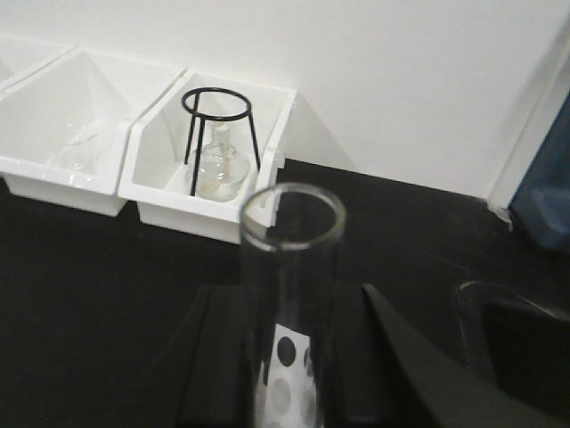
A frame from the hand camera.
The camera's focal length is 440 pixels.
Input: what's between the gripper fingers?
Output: a clear glass tube
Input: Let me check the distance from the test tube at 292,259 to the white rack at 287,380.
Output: About 3.0 cm apart.
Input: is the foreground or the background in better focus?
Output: The background is sharper; the things closest to the camera are blurry.
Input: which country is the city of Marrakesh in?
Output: Morocco
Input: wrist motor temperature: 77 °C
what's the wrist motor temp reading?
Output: The wrist motor is reading 77 °C.
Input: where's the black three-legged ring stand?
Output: It's in one of the white bins, together with a clear glass flask.
